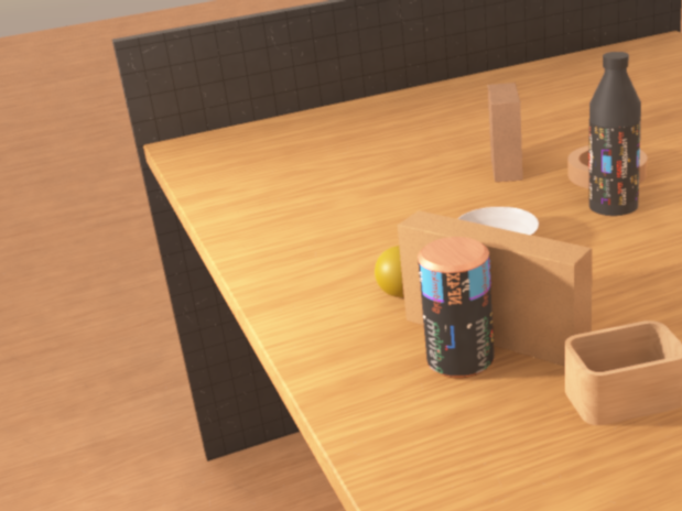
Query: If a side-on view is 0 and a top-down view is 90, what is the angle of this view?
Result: 27°
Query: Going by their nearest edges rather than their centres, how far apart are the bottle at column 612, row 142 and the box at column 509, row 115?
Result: 0.114 m
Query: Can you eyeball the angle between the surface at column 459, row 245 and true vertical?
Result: 90°
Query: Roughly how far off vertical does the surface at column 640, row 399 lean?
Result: 0°
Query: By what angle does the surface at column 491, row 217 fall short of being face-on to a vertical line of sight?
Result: 45°
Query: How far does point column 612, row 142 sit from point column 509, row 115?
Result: 0.170 m
